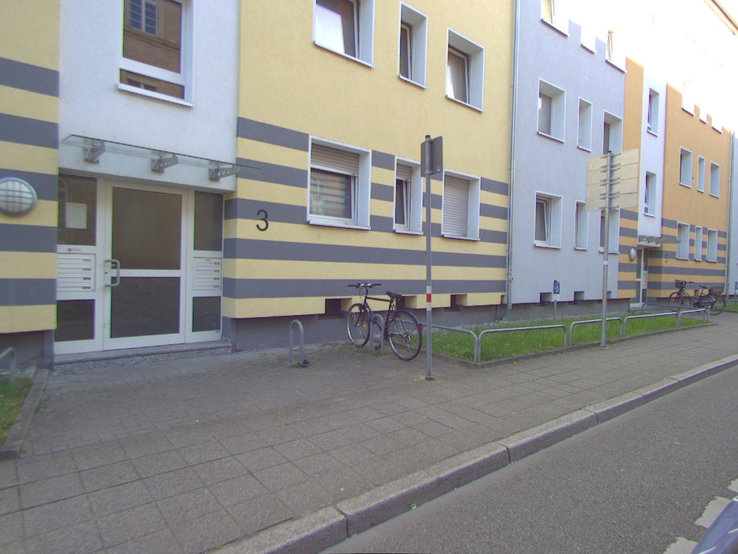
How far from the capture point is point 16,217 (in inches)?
197

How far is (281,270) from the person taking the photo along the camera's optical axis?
7.04m

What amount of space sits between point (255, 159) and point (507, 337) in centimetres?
472

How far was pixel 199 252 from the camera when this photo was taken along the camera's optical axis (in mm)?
6664

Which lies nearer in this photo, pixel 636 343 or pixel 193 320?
pixel 193 320

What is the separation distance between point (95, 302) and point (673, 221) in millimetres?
18366

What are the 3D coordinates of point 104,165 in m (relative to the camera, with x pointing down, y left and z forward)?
(-1.29, 3.16, 5.54)

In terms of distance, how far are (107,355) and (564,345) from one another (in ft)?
22.5

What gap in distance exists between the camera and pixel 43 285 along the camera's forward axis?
5141mm

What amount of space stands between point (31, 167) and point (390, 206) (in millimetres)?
5268

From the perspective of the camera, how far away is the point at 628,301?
1498 cm

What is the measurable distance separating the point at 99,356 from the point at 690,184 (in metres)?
20.2

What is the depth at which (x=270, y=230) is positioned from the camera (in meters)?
6.91

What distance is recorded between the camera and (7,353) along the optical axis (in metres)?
4.25

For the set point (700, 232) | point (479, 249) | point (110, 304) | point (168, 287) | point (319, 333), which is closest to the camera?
point (110, 304)

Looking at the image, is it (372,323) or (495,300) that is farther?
(495,300)

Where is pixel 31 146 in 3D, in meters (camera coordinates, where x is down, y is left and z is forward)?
(-1.36, 3.65, 5.03)

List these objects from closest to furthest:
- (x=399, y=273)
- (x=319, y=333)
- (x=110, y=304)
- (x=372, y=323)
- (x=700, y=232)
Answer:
(x=110, y=304), (x=372, y=323), (x=319, y=333), (x=399, y=273), (x=700, y=232)

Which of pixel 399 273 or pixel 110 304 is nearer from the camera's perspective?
pixel 110 304

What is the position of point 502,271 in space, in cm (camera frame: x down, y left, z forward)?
(-13, -318, 1079)

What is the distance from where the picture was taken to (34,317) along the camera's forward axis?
5103 mm

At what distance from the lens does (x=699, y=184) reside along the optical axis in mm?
18066

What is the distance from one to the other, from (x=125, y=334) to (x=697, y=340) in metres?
10.5
